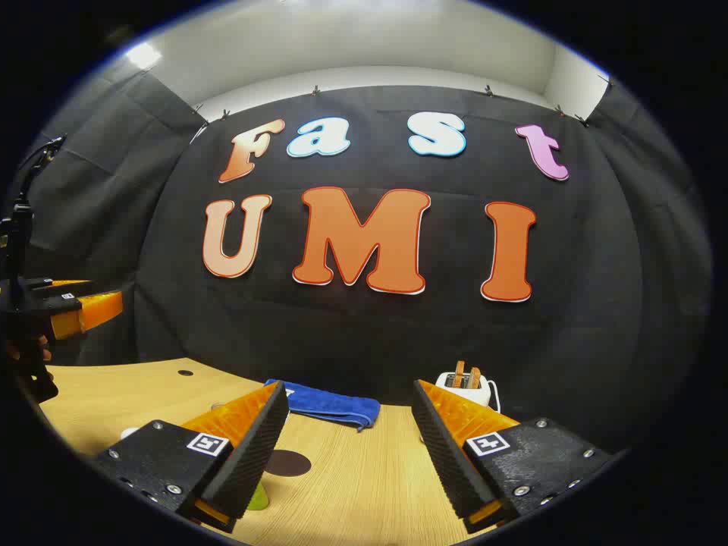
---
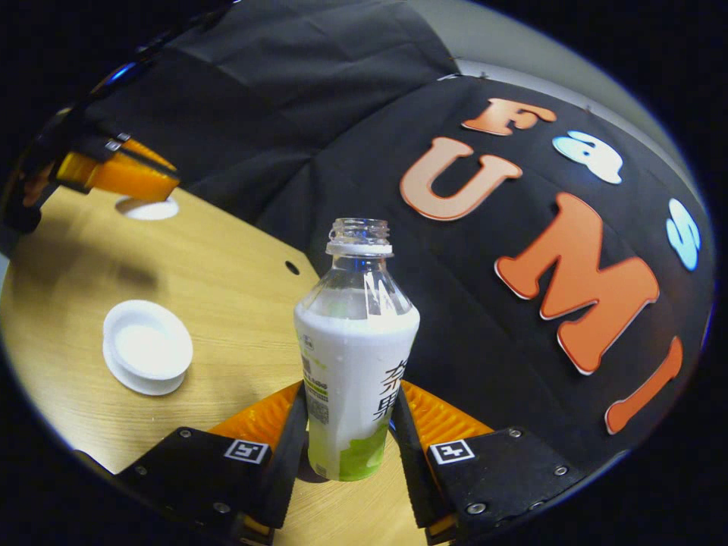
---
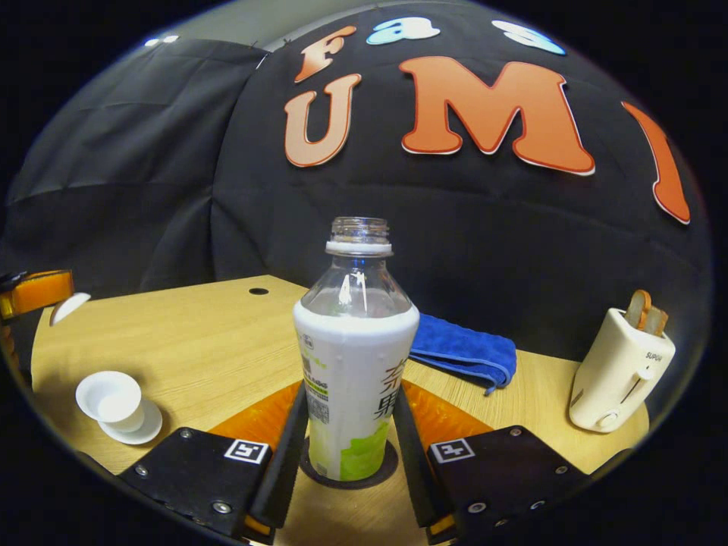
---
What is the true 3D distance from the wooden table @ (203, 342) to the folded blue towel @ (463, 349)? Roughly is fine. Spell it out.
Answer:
Sixteen inches
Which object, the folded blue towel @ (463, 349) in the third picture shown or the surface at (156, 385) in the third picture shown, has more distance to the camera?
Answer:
The folded blue towel @ (463, 349) in the third picture shown
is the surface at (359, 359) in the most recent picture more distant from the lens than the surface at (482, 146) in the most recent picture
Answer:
No
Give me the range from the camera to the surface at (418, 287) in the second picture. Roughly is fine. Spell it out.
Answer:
Twenty inches
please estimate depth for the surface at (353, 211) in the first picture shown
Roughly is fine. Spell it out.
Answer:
Twenty-two inches
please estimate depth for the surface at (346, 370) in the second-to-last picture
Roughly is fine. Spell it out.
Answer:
Four inches
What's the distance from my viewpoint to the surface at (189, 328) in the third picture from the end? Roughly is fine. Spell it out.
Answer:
Twenty-five inches
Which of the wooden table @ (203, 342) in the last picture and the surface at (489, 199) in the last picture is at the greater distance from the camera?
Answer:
The surface at (489, 199) in the last picture
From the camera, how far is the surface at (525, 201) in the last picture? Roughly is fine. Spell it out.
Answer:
Twelve inches
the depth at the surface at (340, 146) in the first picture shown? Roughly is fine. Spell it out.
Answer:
Twenty-four inches
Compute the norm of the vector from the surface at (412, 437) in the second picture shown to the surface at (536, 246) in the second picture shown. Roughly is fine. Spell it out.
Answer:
Eighteen inches
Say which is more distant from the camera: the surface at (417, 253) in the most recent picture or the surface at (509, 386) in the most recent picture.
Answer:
The surface at (417, 253) in the most recent picture
